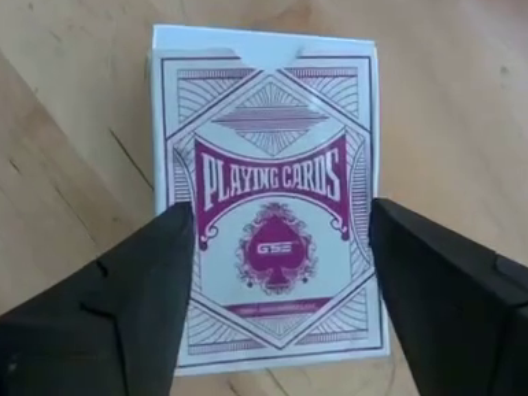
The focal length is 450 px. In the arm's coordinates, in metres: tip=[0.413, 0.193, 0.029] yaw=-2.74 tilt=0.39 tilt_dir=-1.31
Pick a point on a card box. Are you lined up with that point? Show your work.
Card box: pixel (269, 213)
Where the gripper would land: (282, 216)
Gap right in the image ≈ -0.004 m
Gap up in the image ≈ 0.001 m
Image right, in the arm's axes = (cos(yaw), sin(yaw)) = (cos(-2.74), sin(-2.74)) = (-0.920, -0.391)
Image up, in the arm's axes = (-sin(yaw), cos(yaw)) = (0.391, -0.920)
Move = gap right × image right + gap up × image up = -0.004 × (-0.920, -0.391) + 0.001 × (0.391, -0.920) = (0.004, 0.001) m
Goal = tip + move = (0.413, 0.193) + (0.004, 0.001) = (0.417, 0.194) m
Distance to move = √(0.004² + 0.001²) = 0.004 m
Lined up (within 0.02 m)? 0.004 < 0.02, so yes
